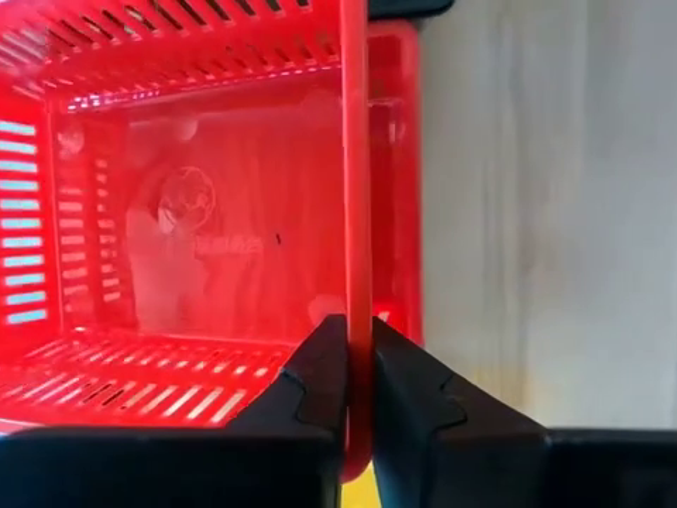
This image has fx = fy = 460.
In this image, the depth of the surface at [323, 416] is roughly 6.0 cm.
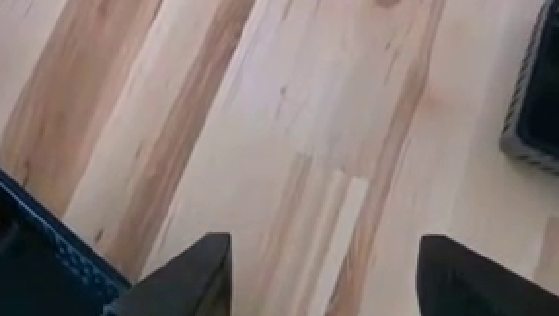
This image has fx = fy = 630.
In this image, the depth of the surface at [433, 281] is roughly 9.6 cm.
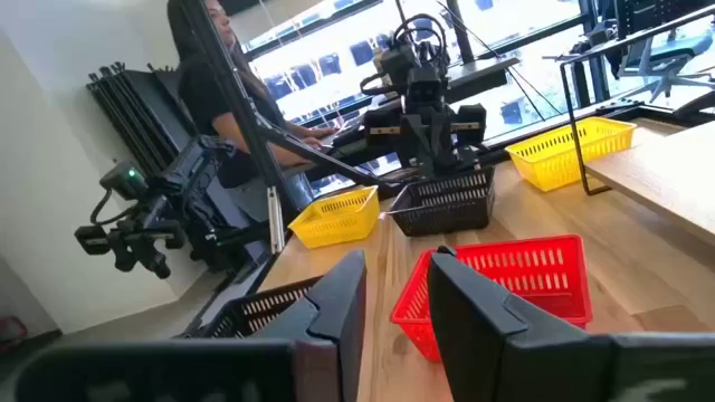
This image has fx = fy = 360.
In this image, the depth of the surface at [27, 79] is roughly 208.3 cm.
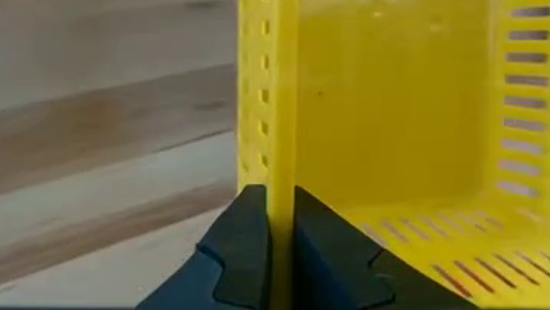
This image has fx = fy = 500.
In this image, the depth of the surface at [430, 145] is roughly 20.3 cm.
